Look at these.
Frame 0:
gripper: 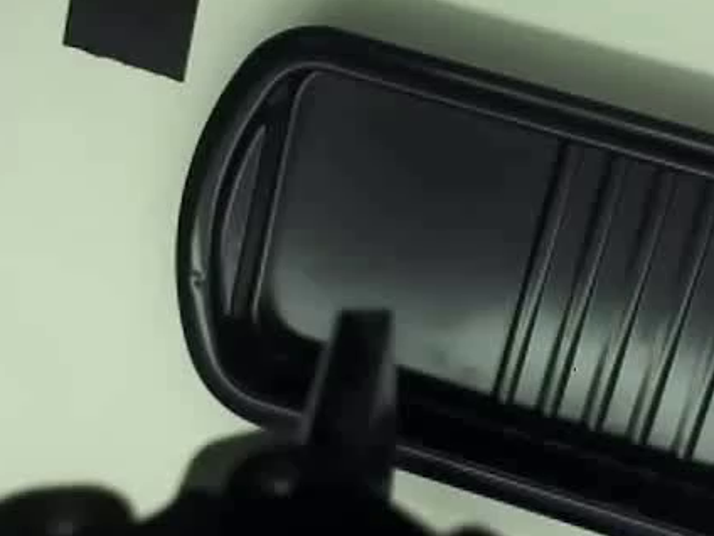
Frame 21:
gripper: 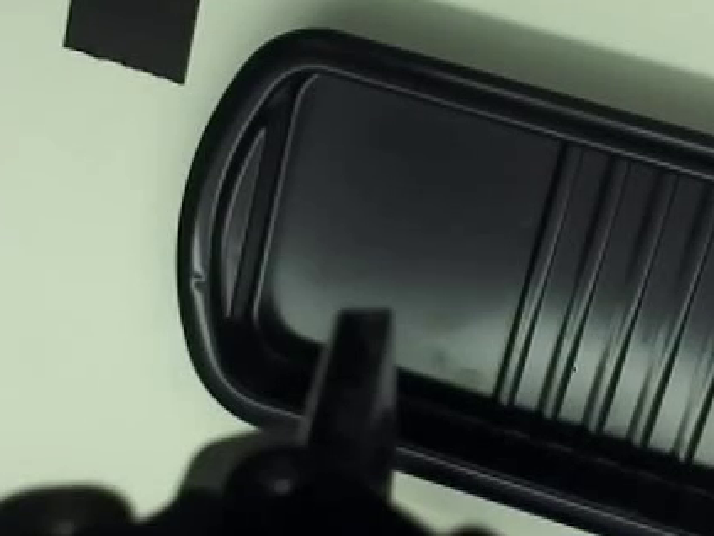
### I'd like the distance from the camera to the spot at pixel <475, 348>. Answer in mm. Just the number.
468

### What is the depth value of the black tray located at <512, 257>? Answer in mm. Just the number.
451

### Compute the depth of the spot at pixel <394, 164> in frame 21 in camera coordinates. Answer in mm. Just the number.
452

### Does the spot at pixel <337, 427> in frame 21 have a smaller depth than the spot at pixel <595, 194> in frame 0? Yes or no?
Yes.

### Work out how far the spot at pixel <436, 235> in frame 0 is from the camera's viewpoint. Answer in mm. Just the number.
457

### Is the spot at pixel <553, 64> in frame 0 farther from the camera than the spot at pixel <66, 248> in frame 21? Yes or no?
No.

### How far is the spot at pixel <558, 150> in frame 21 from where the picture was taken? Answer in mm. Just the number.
433

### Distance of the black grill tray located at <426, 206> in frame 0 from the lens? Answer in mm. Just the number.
455

